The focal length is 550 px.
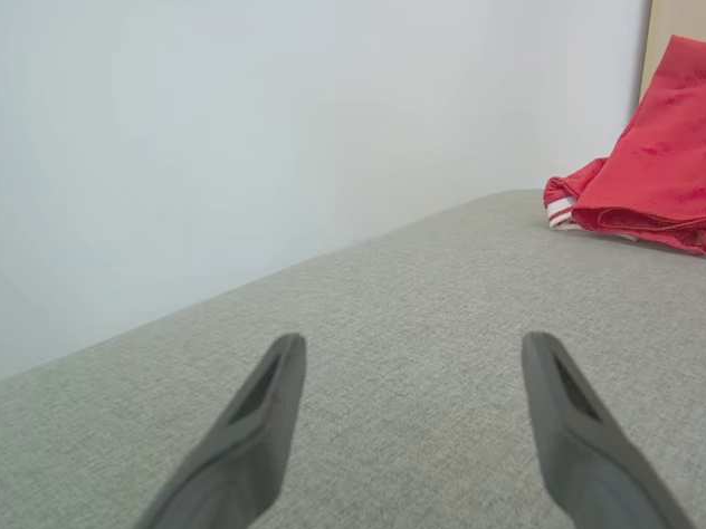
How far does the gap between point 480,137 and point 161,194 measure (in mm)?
426

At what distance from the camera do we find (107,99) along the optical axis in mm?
450

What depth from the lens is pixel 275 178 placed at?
1.841ft

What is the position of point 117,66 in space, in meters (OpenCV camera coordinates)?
(-0.181, -0.153, 0.450)

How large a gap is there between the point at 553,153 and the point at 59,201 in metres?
0.675

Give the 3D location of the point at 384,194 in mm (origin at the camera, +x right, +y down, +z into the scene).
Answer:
(38, -82, 656)

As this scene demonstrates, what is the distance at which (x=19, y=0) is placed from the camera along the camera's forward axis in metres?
0.401

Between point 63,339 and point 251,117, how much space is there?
9.94 inches

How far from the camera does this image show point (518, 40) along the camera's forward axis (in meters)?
0.738

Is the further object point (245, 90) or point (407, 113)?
point (407, 113)

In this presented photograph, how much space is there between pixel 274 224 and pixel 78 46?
0.222m

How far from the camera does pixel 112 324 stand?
482mm

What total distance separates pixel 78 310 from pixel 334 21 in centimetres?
36.5

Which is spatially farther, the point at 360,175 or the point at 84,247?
the point at 360,175

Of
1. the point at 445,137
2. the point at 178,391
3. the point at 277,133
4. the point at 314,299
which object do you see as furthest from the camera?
the point at 445,137

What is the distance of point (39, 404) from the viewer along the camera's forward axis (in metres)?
0.239

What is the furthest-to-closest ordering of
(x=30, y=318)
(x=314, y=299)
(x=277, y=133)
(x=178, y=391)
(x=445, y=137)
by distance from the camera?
(x=445, y=137) → (x=277, y=133) → (x=30, y=318) → (x=314, y=299) → (x=178, y=391)

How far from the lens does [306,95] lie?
566 millimetres

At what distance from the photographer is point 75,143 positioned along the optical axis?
0.441 meters

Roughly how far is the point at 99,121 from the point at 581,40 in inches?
27.23

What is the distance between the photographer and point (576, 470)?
72 mm

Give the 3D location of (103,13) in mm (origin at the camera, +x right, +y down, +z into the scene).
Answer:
(-186, -188, 436)

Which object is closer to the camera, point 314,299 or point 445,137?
point 314,299
